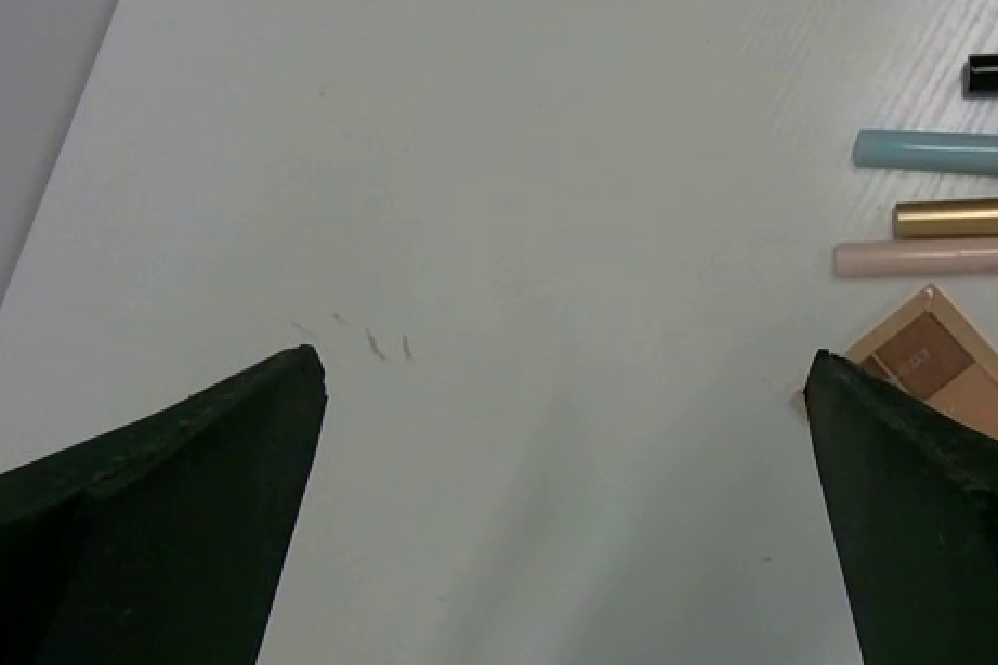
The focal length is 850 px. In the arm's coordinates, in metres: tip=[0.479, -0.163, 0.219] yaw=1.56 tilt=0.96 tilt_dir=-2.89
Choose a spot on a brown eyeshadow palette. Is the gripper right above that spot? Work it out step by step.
Brown eyeshadow palette: pixel (927, 349)
Spot straight below the gripper: (761, 326)
Gap right in the picture ~ 0.062 m
Gap up in the picture ~ -0.008 m
Picture right, in the arm's axes = (cos(yaw), sin(yaw)) = (cos(1.56), sin(1.56)) = (0.011, 1.000)
Picture up, in the arm's axes = (-sin(yaw), cos(yaw)) = (-1.000, 0.011)
Move = gap right * picture right + gap up * picture up = 0.062 * (0.011, 1.000) + (-0.008) * (-1.000, 0.011) = (0.009, 0.062) m
Target = tip + move = (0.479, -0.163) + (0.009, 0.062) = (0.488, -0.101) m
Distance to move = sqrt(0.009**2 + 0.062**2) = 0.063 m
Lined up (within 0.02 m)? 0.063 >= 0.02, so no
